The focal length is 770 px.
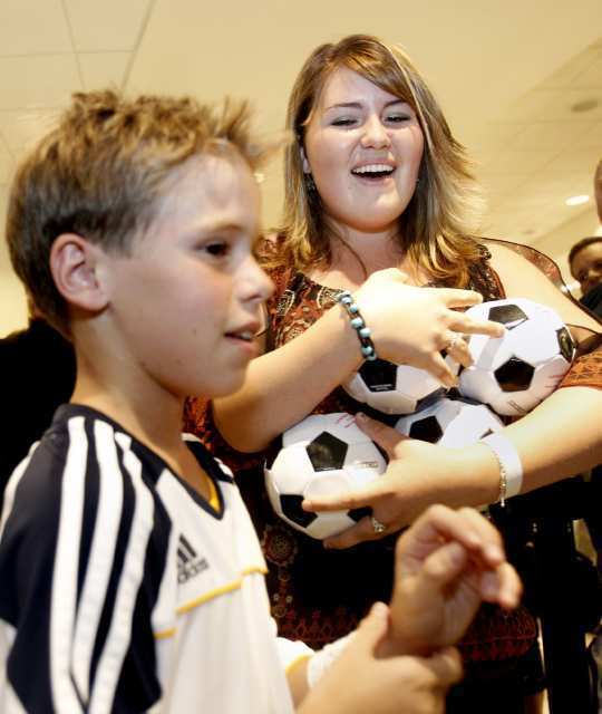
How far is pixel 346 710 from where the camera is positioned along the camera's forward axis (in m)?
0.60

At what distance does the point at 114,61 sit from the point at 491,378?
2934 millimetres

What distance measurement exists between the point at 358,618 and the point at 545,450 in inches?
13.6

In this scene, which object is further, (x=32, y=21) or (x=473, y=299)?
(x=32, y=21)

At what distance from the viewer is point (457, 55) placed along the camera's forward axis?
3.77 m

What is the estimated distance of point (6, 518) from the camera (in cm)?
58

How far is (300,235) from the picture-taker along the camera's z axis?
1276 mm

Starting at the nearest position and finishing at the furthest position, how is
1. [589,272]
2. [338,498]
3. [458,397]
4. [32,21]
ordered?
[338,498]
[458,397]
[32,21]
[589,272]

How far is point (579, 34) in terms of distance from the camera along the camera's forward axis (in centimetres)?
378

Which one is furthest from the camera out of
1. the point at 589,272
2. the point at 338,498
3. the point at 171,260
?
the point at 589,272

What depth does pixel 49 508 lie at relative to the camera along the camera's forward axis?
0.55 metres

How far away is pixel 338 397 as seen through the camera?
1.13 m

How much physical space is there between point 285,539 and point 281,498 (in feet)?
0.39

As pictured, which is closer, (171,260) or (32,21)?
(171,260)

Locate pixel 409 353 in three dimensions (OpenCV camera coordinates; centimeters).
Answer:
(13, 0, 93)

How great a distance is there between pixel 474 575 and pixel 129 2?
2903 millimetres

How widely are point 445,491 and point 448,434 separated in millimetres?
112

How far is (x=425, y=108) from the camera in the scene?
4.05 feet

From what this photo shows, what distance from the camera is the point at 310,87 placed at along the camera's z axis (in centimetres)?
128

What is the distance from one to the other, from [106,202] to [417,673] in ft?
1.49

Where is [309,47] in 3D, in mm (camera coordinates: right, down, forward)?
(38, -1403, 3492)

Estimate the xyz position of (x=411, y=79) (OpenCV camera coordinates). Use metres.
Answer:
(0.18, -0.44, 1.23)

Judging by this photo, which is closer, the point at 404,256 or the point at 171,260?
the point at 171,260
